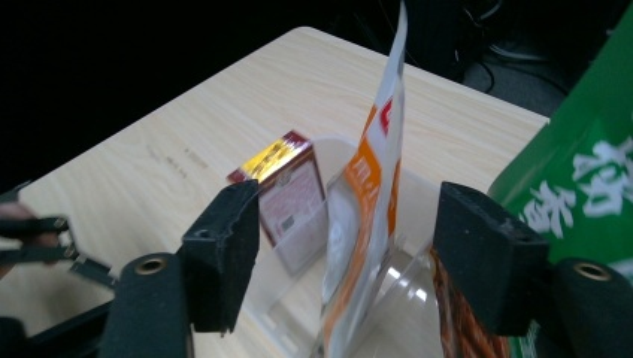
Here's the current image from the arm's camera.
1. Range to point (164, 133), in mm? Reply in plain English.
Around 452 mm.
2. Range to point (136, 152), in mm? Reply in plain English.
Around 434 mm.
3. Range to point (569, 127), in mm? Reply in plain English.
Around 119 mm.
4. Range to point (360, 121), in mm? Reply in plain English.
Around 415 mm.
5. Range to point (75, 233), in mm? Reply in plain English.
Around 363 mm.
6. Range to point (291, 309), in mm? Reply in plain English.
Around 278 mm.
